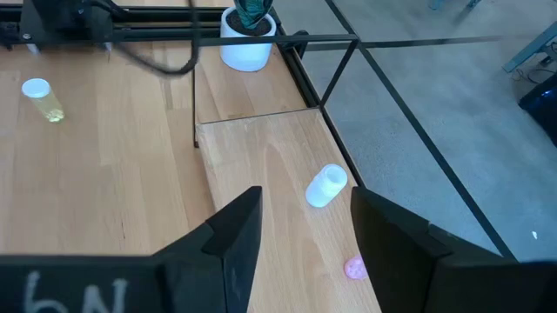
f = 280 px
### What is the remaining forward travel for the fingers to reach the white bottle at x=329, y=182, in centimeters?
19.4 centimeters

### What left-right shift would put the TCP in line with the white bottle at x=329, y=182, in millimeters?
right: 49 millimeters

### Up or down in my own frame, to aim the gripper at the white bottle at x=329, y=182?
down

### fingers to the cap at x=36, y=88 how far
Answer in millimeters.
401 millimeters

